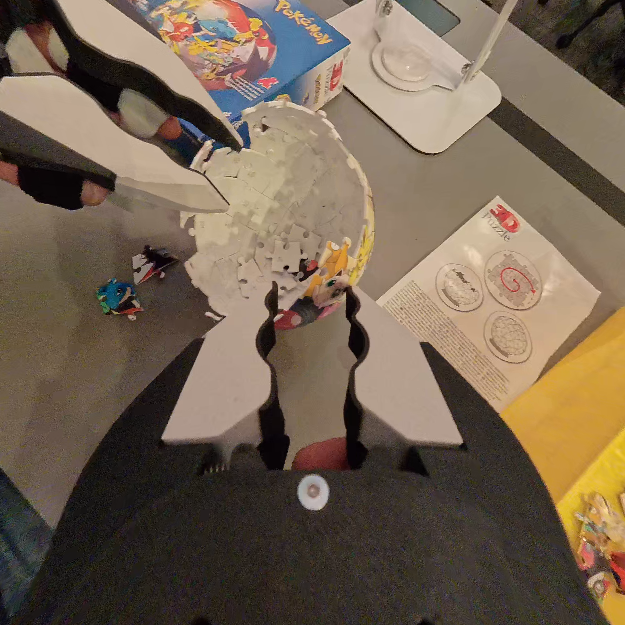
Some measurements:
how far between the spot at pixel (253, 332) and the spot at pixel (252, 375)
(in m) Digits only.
0.021
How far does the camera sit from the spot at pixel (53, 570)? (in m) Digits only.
0.043
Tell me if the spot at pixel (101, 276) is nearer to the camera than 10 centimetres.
no
